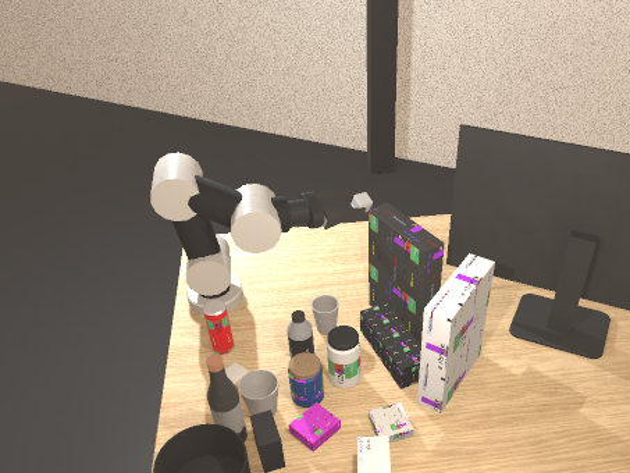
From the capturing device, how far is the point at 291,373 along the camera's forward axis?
1272 mm

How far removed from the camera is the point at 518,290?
5.214 feet

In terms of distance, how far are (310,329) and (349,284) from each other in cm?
29.7

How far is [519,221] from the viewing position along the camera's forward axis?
1.369 meters

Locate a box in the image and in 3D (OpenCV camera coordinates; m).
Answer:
[315,426], at (-0.001, 0.389, 1.239)

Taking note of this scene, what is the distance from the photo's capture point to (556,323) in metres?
1.433

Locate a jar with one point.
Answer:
(306, 380)

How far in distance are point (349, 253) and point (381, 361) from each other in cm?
42.9

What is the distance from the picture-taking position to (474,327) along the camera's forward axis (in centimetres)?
128.6

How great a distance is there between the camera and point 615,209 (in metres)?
1.248

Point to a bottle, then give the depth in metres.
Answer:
(299, 334), 1.368 metres

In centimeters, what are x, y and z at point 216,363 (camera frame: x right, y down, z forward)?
(-18.1, 23.3, 112.8)

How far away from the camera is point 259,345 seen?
148.3cm

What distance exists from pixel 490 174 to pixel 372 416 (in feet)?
1.900

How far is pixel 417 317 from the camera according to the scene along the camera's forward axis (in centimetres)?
138.9

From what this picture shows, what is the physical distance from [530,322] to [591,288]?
17.3cm

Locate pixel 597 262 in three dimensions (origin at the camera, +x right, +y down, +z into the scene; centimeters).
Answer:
(62.2, 5.5, 132.9)
